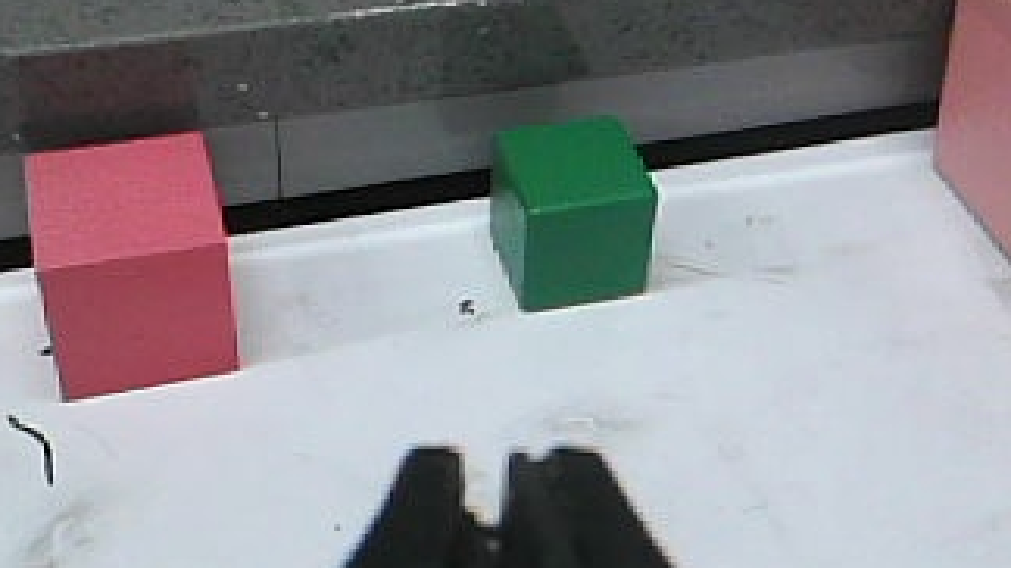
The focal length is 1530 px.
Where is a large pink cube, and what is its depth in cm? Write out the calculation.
Position in the image: (126, 216)
Opposite edges: (113, 144), (152, 381)
Size in the image = √((152 - 113)² + (381 - 144)²) = 240 px
Physical size ≈ 8.1 cm
Depth = focal length × physical size / size in the image = 1530 × 8.1 / 240 = 51.6 cm
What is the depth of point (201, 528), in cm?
47.5
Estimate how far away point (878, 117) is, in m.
0.648
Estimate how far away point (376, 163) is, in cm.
58.9
